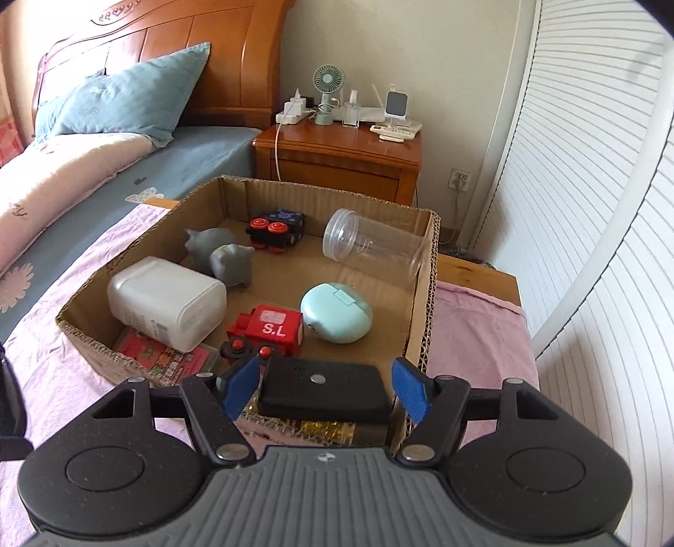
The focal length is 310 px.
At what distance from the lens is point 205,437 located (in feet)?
0.198

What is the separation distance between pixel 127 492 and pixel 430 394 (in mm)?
86

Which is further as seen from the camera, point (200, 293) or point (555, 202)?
point (555, 202)

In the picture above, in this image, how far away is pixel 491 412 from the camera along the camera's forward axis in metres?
0.081

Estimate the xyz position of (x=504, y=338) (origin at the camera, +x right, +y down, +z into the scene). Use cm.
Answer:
(17.6, 5.0, 27.1)

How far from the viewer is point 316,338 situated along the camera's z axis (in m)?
0.245

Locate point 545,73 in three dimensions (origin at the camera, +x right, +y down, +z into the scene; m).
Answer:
(0.643, -0.630, 0.577)

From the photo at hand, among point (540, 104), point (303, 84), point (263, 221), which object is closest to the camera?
point (263, 221)

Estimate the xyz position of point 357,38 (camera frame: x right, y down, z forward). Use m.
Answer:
(0.110, -0.872, 0.836)

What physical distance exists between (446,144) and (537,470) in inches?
48.06

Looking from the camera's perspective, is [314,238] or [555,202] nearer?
[314,238]

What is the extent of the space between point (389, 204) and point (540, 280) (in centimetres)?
54.3

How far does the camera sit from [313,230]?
0.347 metres

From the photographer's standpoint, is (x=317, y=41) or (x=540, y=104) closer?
(x=540, y=104)

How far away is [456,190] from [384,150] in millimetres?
518

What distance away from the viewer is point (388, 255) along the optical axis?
29.2cm

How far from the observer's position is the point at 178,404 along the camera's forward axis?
0.084 metres

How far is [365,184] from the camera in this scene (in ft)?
2.731

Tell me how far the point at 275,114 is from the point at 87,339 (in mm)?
1002

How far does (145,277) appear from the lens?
0.706 feet

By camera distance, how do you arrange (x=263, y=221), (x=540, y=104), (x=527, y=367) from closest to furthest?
1. (x=527, y=367)
2. (x=263, y=221)
3. (x=540, y=104)

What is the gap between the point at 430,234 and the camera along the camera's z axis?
275mm

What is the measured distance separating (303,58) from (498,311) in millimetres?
1092
